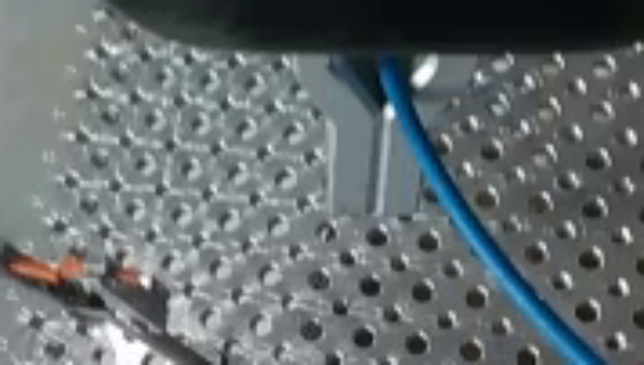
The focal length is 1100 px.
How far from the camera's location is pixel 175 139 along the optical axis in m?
0.451

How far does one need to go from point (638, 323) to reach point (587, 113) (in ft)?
0.269

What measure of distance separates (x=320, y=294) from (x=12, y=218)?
13.2 centimetres

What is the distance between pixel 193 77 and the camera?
0.459 m

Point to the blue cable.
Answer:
(537,305)

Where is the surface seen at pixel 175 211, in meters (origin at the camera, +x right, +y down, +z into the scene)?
(-0.059, 0.012, 0.439)

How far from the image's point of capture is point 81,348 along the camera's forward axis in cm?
42.6

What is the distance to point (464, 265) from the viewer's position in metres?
0.415

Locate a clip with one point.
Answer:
[103, 290]

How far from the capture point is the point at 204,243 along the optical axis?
43.3 cm

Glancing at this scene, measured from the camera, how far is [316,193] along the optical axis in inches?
17.02

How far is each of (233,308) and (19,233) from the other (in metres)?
0.097

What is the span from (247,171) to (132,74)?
0.070 meters

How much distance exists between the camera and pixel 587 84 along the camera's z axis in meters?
0.432

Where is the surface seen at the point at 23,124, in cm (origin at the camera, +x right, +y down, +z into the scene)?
(-12.7, -2.5, 46.3)

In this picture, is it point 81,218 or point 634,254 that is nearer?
point 634,254

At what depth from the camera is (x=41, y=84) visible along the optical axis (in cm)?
46.8

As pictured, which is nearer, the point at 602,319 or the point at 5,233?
the point at 602,319
